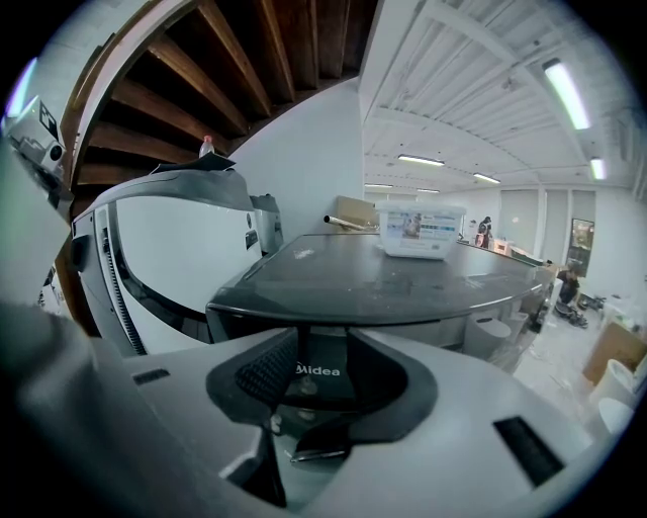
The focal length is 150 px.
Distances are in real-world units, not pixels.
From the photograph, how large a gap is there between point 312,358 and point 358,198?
1.609 metres

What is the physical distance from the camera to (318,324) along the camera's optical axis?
107 mm

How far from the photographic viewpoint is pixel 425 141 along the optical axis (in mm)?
2371

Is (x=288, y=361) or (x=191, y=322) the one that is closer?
(x=288, y=361)

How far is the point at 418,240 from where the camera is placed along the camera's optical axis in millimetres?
243

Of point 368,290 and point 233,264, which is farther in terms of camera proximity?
point 233,264

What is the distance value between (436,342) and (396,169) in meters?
5.258

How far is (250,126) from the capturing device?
3.795ft

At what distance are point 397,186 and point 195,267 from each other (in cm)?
634.0

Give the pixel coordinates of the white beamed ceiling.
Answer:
[456, 61]

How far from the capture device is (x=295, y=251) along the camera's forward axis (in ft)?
1.056

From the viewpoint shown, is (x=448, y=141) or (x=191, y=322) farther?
(x=448, y=141)

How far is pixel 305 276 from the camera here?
18.3 cm

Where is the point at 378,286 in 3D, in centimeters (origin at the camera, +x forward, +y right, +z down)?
(15.3, 5.7, 3.2)

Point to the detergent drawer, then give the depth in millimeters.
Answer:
(321,372), 112 millimeters

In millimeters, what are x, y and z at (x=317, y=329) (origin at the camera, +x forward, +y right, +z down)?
(107, -5, 54)

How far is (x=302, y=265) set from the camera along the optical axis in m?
0.228

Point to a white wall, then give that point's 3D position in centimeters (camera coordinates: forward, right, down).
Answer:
[309, 141], at (129.1, -14.6, -114.5)

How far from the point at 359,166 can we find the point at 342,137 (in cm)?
35.2

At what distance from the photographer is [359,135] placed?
1312mm
